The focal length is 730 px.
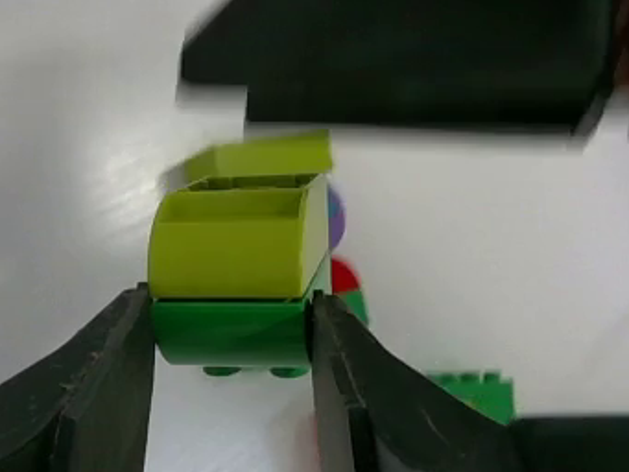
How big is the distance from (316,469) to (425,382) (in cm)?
27.1

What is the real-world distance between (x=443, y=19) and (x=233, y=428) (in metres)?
0.245

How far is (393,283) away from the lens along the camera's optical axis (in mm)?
398

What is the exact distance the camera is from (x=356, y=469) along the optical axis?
3.06 inches

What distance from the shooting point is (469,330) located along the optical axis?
425 mm

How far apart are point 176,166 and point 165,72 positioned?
4.6cm

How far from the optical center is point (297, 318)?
143mm

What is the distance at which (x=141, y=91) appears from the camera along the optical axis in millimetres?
327

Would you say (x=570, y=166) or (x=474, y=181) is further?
(x=570, y=166)

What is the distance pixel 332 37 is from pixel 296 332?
0.057 meters

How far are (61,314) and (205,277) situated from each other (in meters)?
0.170

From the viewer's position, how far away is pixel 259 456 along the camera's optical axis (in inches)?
13.16

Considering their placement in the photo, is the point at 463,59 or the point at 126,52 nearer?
the point at 463,59

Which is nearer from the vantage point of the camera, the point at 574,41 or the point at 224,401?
the point at 574,41

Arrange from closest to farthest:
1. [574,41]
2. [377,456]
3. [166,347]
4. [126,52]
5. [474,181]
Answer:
[377,456] < [574,41] < [166,347] < [126,52] < [474,181]

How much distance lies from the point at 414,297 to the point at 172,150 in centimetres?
15.9

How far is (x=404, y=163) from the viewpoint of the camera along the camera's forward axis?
0.416 meters

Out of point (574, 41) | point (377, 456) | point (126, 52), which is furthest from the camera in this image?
point (126, 52)

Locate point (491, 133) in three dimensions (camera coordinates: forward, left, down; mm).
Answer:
(172, -41, -24)

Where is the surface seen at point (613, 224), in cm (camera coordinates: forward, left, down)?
(52.6, -21.1, -0.9)

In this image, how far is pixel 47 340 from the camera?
28.6 centimetres

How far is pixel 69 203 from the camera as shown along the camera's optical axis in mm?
299

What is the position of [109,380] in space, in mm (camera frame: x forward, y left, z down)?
(100, 29, 20)
